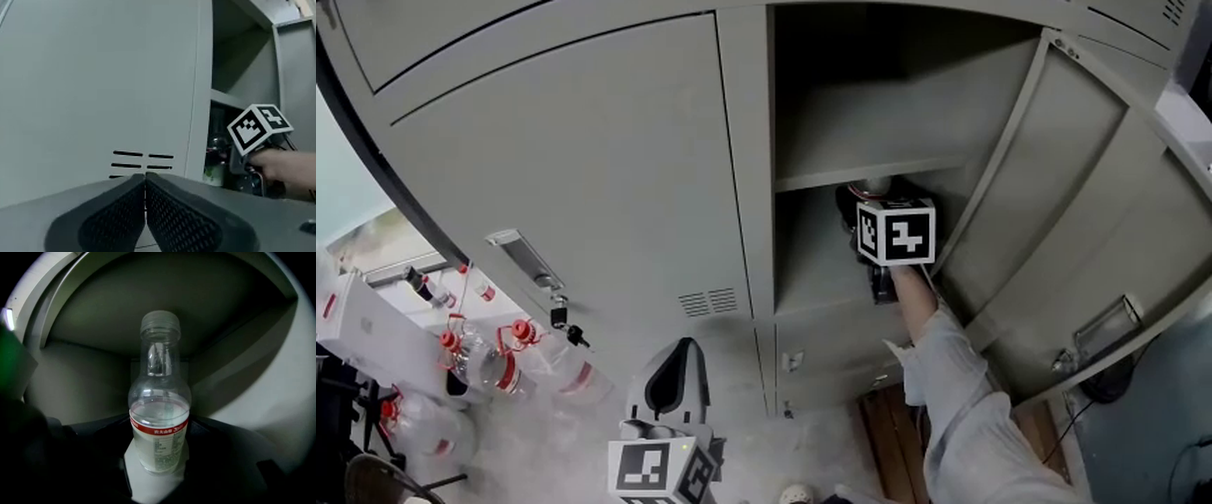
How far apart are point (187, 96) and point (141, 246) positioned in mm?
170

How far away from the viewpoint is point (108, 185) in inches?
3.91

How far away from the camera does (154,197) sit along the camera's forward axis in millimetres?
106

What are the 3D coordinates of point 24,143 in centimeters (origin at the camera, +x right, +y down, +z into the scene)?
(-9.9, 1.7, 11.3)

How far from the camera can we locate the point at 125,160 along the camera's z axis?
0.159m

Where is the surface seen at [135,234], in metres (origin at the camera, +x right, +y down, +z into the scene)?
(-0.013, 0.071, 0.107)

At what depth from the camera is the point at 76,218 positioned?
0.065 m

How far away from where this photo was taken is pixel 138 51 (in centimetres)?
16.0

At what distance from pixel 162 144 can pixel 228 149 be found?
20.9 centimetres

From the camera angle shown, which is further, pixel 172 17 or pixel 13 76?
pixel 172 17

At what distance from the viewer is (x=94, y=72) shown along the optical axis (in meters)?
0.139

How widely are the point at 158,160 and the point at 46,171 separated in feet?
0.334

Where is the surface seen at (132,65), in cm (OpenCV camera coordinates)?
(-2.4, -5.8, 15.8)

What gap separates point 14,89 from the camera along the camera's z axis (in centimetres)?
10.5

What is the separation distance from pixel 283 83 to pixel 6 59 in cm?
48.8

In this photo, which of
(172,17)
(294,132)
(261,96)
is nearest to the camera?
(172,17)

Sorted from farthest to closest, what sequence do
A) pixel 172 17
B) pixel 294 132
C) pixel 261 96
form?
pixel 261 96
pixel 294 132
pixel 172 17

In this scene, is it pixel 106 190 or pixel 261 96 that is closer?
pixel 106 190

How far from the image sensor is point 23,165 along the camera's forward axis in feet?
0.371

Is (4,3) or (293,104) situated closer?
(4,3)

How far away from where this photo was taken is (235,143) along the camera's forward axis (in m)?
0.304

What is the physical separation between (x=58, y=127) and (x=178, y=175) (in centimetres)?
13.1

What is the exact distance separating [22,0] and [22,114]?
99mm
